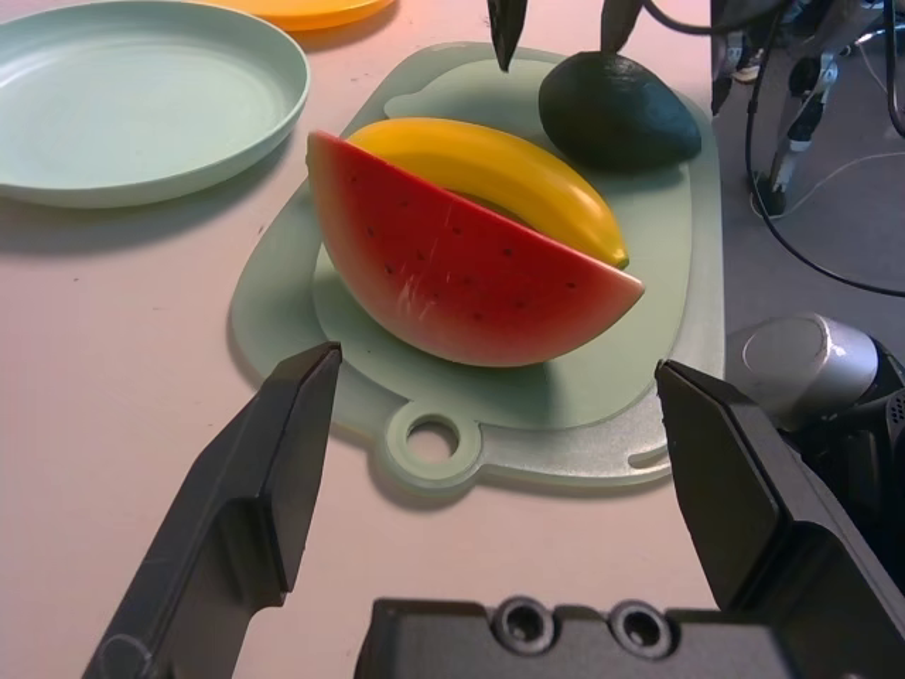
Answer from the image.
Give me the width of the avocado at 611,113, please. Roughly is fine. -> 0.08 m
